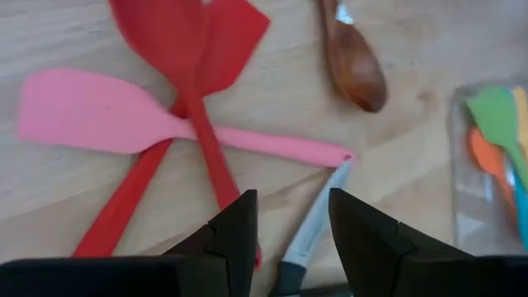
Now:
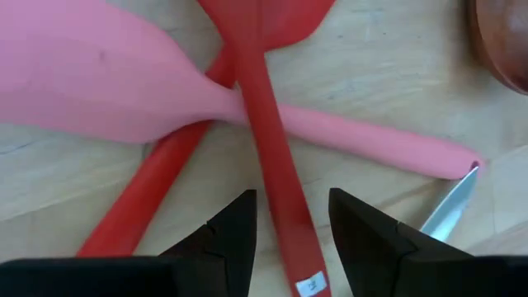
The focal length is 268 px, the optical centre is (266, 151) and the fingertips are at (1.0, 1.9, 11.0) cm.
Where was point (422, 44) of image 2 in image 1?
[304, 84]
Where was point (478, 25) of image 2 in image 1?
[333, 73]
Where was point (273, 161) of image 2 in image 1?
[212, 160]
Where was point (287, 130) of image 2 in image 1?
[221, 141]
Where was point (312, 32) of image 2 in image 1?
[233, 83]
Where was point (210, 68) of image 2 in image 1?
[171, 107]
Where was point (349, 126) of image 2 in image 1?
[260, 137]
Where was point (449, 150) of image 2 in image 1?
[328, 148]
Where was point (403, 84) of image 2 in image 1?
[295, 109]
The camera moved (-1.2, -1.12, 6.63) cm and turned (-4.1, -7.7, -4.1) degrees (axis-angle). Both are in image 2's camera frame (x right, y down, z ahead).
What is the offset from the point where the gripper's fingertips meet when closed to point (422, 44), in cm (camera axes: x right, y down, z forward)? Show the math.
Match in image 1: (304, 84)
Lens distortion: small
Corrected for the turn = (304, 84) rotated by (4.1, 7.7, 4.1) degrees = (349, 65)
Disparity in x = 349 - 422 = -73 px
Pixels from centre = 349 - 266 = 83 px
Depth = (focal length × move right - pixels from centre × move ahead) / disparity = (268 × (-1.2) - 83 × 6.63) / (-73) = (-321.6 - 550.29) / (-73) = -871.89 / (-73) = 11.9 cm
Right of the camera = (x - centre x) × depth / focal length = (422 - 266) × 11.9 / 268 = 6.9 cm
Down from the camera = (y - centre y) × depth / focal length = (44 - 151) × 11.9 / 268 = -4.8 cm
Offset = (right, down, depth) - fingertips = (6.9, -4.8, 11.9) - (1.0, 1.9, 11.0) = (5.9, -6.7, 0.9) cm
Between the fingers? no
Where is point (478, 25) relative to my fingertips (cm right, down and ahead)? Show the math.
Match in image 1: (333, 73)
Lens distortion: small
Corrected for the turn = (333, 73) rotated by (4.1, 7.7, 4.1) degrees = (382, 54)
Disparity in x = 382 - 478 = -96 px
Pixels from centre = 382 - 266 = 116 px
Depth = (focal length × move right - pixels from centre × move ahead) / disparity = (268 × (-1.2) - 116 × 6.63) / (-96) = (-321.6 - 769.08) / (-96) = -1090.68 / (-96) = 11.4 cm
Right of the camera ≈ 9.2 cm
Down from the camera ≈ -5.4 cm
Offset = (right, down, depth) - fingertips = (9.2, -5.4, 11.4) - (1.0, 1.9, 11.0) = (8.2, -7.3, 0.4) cm
Between the fingers? no
